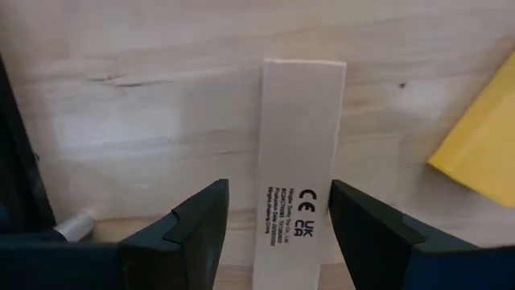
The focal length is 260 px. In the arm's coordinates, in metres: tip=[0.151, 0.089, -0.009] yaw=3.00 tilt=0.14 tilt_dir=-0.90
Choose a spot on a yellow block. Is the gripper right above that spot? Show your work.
Yellow block: at (475, 155)
Going straight down, the gripper lands at: (283, 192)
Gap right in the picture ≈ 0.069 m
Gap up in the picture ≈ 0.020 m
Picture right, in the arm's axes = (cos(yaw), sin(yaw)) = (cos(3.00), sin(3.00)) = (-0.990, 0.141)
Picture up, in the arm's axes = (-sin(yaw), cos(yaw)) = (-0.141, -0.990)
Move = gap right × picture right + gap up × picture up = 0.069 × (-0.990, 0.141) + 0.020 × (-0.141, -0.990) = (-0.071, -0.010) m
Goal = tip + move = (0.151, 0.089) + (-0.071, -0.010) = (0.080, 0.079) m
Length of the move = √((-0.071)² + (-0.010)²) = 0.072 m
Lined up (within 0.02 m)? 0.072 ≥ 0.02, so no
